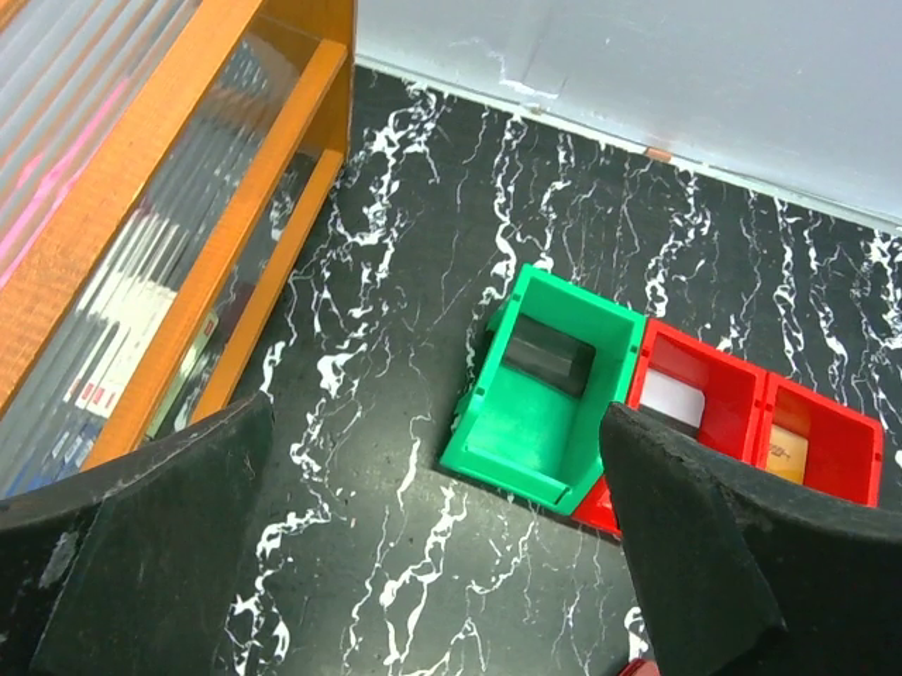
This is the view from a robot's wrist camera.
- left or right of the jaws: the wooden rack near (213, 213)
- left
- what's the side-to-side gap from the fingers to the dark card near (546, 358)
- right 10.0 centimeters
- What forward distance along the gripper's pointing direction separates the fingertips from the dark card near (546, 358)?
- 24.9 centimeters
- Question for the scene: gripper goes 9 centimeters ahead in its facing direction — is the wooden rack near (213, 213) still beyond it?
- yes
